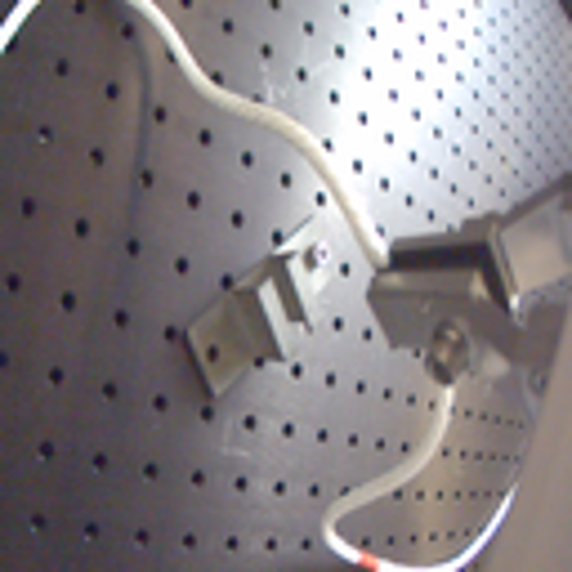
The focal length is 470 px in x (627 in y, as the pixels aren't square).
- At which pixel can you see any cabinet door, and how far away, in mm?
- No cabinet door in this image
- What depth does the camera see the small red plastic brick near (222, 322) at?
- Not found
